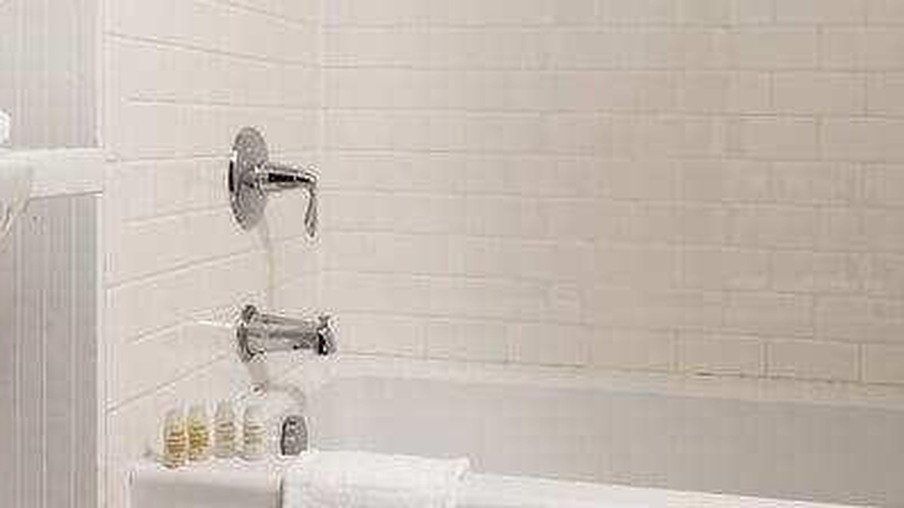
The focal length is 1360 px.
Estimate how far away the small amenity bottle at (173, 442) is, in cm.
211.3
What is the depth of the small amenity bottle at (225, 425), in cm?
218.6
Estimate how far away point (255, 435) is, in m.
2.160
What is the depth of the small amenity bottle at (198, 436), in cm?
214.6
